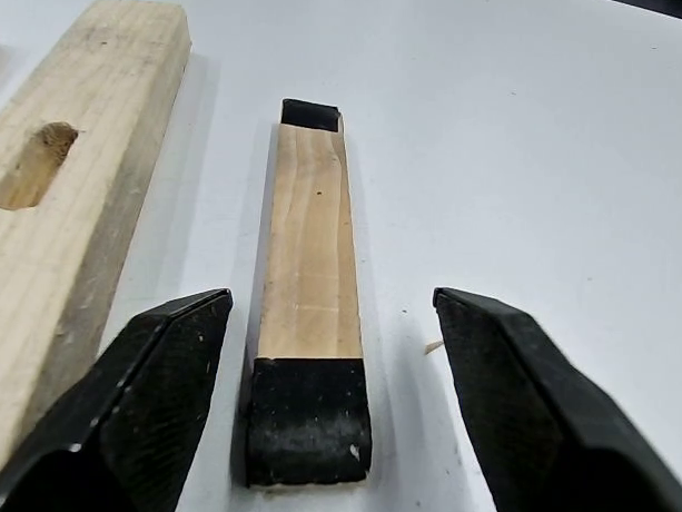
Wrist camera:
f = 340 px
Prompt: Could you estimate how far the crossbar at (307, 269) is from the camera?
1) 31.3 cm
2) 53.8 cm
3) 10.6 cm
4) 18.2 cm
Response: 3

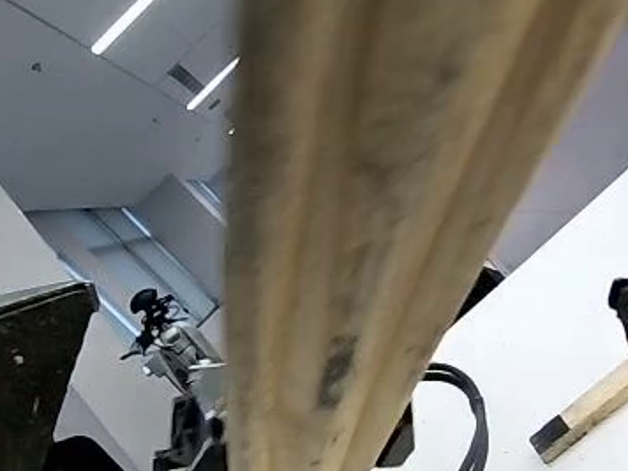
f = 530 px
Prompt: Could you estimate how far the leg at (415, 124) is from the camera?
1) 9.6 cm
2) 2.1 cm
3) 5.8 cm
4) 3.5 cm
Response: 3

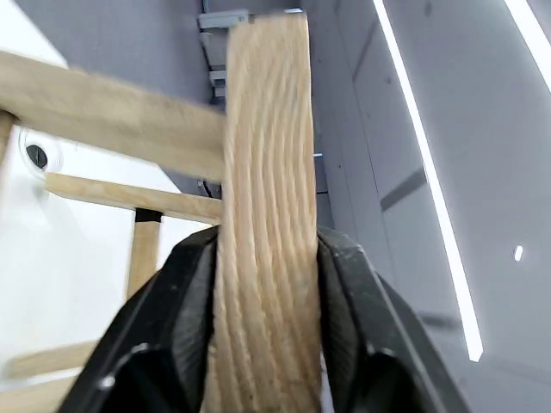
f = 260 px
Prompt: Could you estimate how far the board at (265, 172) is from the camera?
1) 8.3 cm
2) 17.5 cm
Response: 1

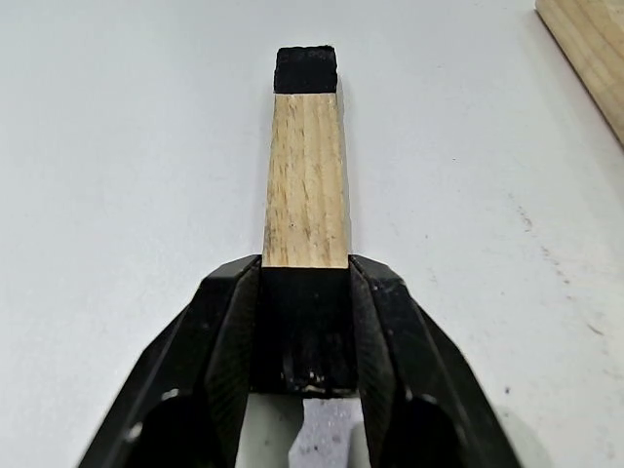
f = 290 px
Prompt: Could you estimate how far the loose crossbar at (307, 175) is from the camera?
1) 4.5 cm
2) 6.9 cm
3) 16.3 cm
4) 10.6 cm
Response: 4

